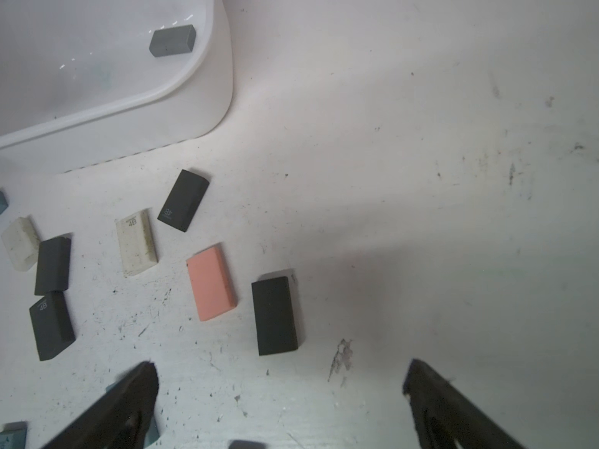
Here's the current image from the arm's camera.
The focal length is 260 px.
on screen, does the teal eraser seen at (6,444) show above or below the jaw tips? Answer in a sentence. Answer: The teal eraser seen at (6,444) appears below the jaw tips in the camera image.
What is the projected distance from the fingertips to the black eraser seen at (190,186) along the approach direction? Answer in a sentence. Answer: The forward offset of the black eraser seen at (190,186) from the gripper's fingertips along the tool axis is 14.2 centimetres.
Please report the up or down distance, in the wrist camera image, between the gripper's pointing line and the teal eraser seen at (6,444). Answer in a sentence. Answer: Measured in the wrist cam image, the teal eraser seen at (6,444)'s vertical distance from the end effector's aim line is 13.0 centimetres down.
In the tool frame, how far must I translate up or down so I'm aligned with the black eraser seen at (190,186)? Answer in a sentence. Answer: In the end effector's frame, the vertical correction needed to align with the black eraser seen at (190,186) is 2.1 centimetres up.
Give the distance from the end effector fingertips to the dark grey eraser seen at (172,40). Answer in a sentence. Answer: The dark grey eraser seen at (172,40) is located 30.2 centimetres from the end effector's fingertips.
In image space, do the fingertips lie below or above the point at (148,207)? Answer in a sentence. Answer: The fingertips appear below the point at (148,207) in the image.
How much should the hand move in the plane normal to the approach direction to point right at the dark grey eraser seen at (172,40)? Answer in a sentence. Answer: To line the gripper up with the dark grey eraser seen at (172,40) in its own frame, it should move 11.1 centimetres left and 12.9 centimetres up.
